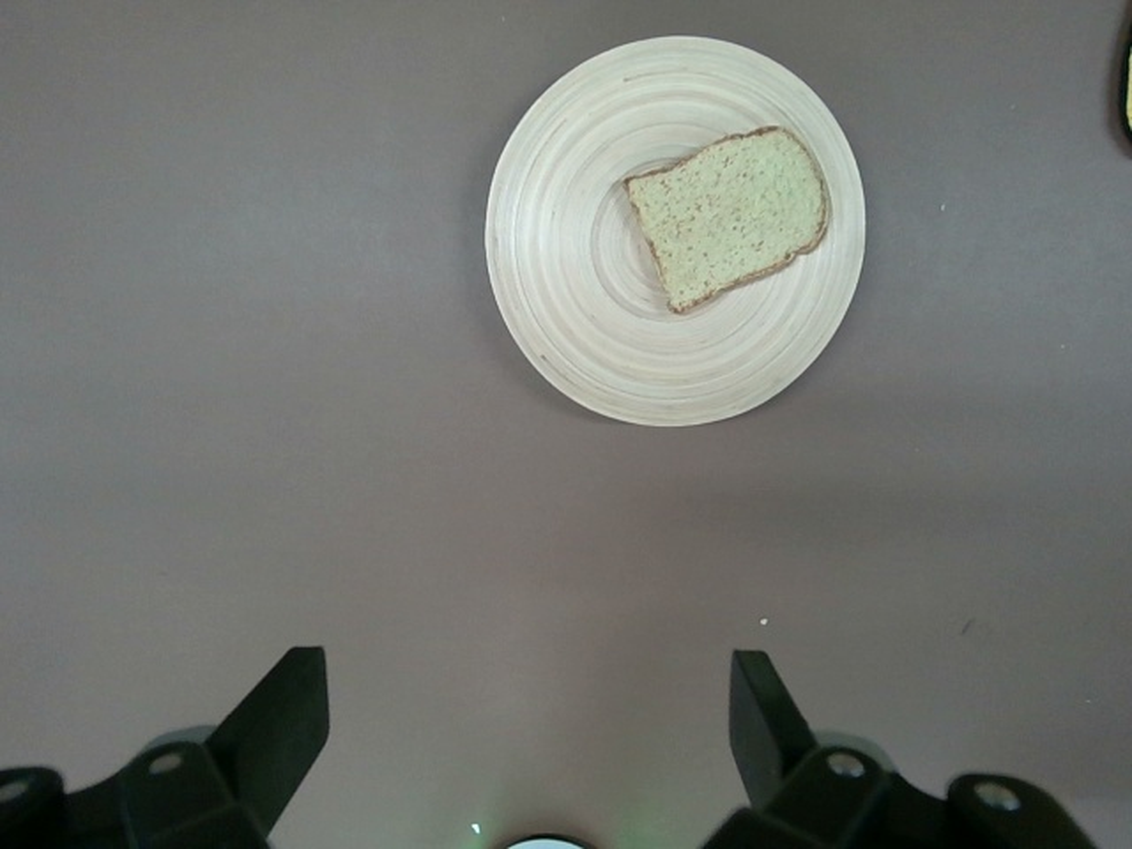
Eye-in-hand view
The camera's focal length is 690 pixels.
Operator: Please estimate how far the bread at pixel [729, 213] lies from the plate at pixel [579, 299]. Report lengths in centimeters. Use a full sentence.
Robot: The plate at pixel [579, 299] lies at a distance from the bread at pixel [729, 213] of about 14.0 centimeters.
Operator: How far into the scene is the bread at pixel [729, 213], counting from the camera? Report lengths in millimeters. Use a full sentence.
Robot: Along the camera's viewing axis, the bread at pixel [729, 213] is 547 millimeters out.
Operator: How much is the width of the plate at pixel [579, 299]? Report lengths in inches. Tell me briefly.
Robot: The width of the plate at pixel [579, 299] is 11.8 inches.
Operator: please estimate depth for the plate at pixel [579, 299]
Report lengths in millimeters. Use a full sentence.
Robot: The z-distance from the camera to the plate at pixel [579, 299] is 583 millimeters.
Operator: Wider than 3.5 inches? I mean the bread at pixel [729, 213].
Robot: yep
